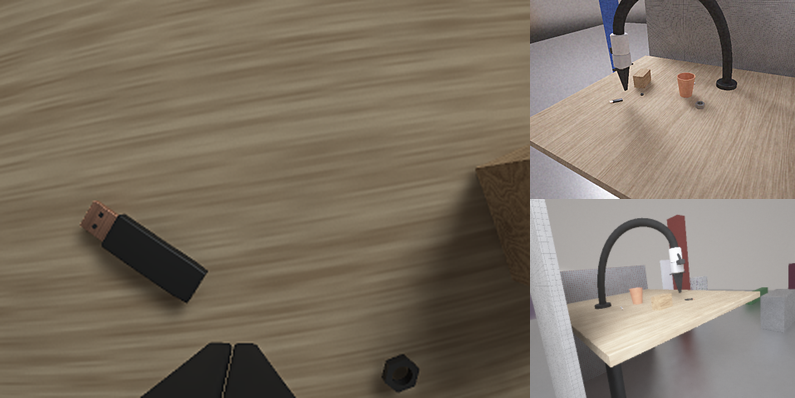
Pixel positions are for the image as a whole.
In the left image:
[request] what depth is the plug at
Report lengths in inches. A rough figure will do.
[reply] Approximately 7 inches
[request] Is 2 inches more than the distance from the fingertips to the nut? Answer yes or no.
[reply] No
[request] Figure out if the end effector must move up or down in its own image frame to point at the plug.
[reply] Up
